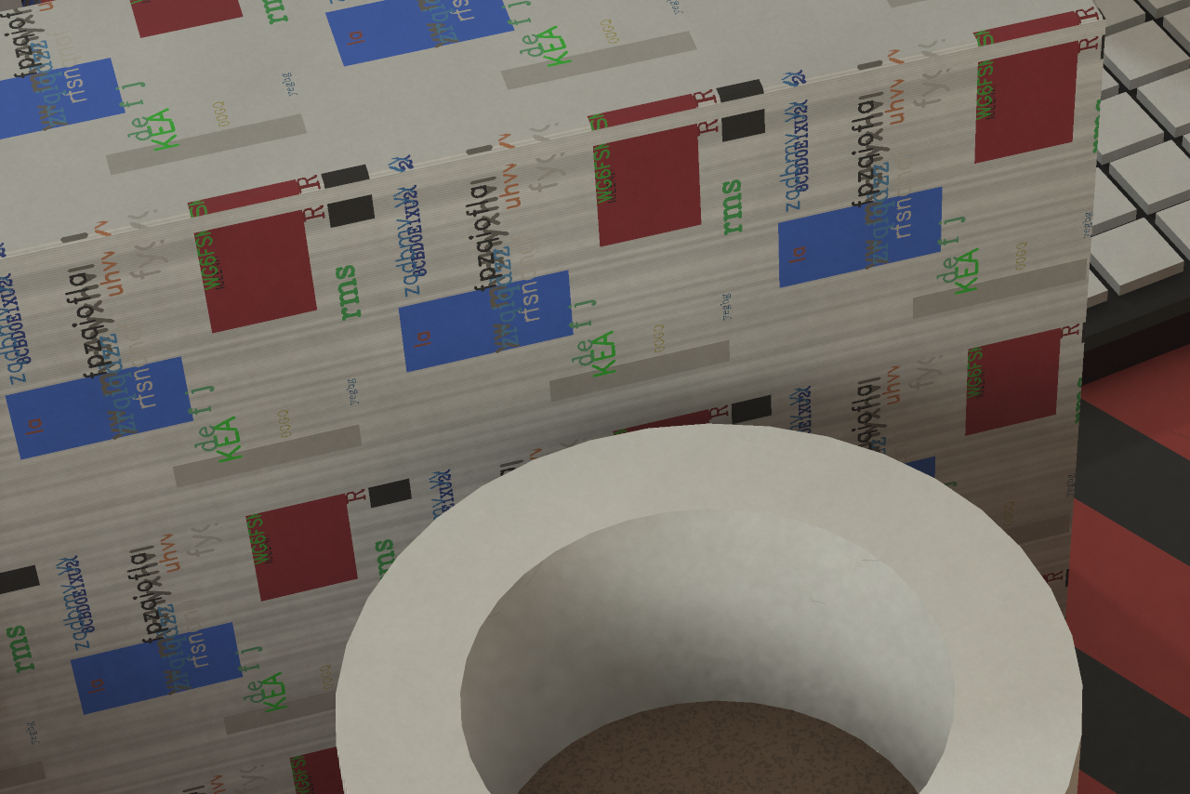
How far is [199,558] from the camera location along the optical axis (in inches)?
22.79

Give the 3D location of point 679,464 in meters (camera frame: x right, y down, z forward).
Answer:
(0.014, 0.011, 0.557)

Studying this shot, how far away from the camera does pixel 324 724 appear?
617 mm

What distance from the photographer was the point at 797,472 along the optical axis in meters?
0.55

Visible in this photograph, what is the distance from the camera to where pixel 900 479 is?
0.55 m

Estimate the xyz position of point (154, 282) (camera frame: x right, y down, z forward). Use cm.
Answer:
(-6.9, -1.8, 53.4)

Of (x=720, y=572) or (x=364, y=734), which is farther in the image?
(x=720, y=572)

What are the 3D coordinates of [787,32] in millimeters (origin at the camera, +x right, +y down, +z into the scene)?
(31, -59, 551)

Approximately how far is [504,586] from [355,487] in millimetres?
48

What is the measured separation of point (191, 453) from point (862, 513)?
11.1 centimetres

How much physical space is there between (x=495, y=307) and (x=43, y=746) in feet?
0.39

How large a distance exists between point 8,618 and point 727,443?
0.412ft

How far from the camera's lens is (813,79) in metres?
0.54

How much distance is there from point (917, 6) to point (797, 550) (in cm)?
9.0

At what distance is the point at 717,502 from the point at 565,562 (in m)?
0.03

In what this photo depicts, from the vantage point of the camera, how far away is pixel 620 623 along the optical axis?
565mm

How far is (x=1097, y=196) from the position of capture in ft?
2.45

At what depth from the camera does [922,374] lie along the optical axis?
59.5 cm

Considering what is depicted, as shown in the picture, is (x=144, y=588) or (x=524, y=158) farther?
(x=144, y=588)

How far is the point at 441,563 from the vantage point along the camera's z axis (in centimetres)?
54.4
